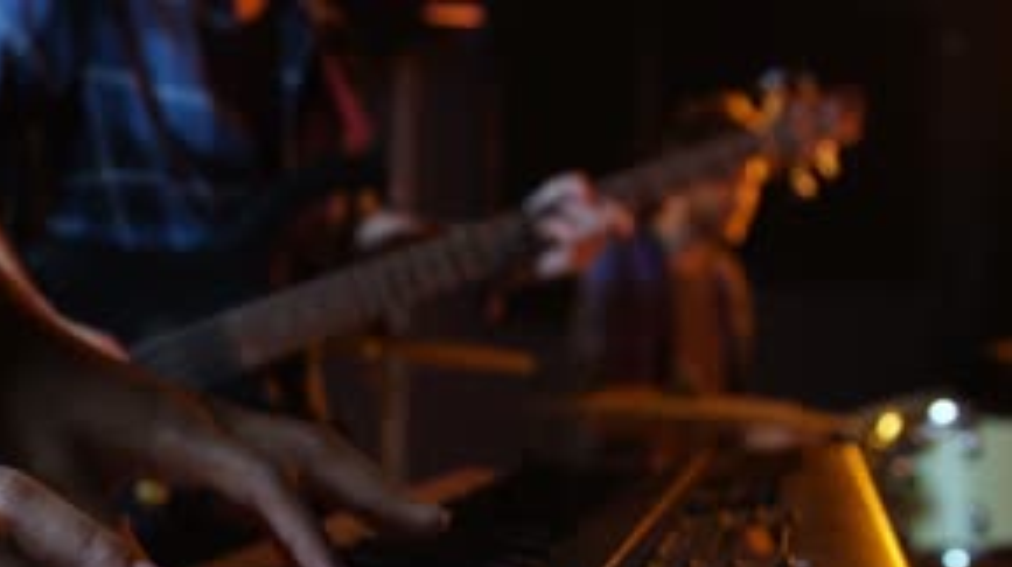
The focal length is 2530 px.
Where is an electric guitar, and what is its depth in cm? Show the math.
Pixel: (414, 271)
Opposite edges: (57, 299), (856, 124)
Size in the image = √((856 - 57)² + (299 - 124)²) = 818 px
Physical size ≈ 71.9 cm
Depth = focal length · physical size / size in the image = 2530 · 71.9 / 818 = 222.4 cm
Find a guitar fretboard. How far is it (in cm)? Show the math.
Pixel: (400, 274)
Opposite edges: (148, 365), (758, 141)
Size in the image = √((758 - 148)² + (365 - 141)²) = 650 px
Physical size ≈ 58.4 cm
Depth = focal length · physical size / size in the image = 2530 · 58.4 / 650 = 227.3 cm
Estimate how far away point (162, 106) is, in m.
2.215
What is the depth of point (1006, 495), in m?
3.076
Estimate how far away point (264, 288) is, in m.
2.236
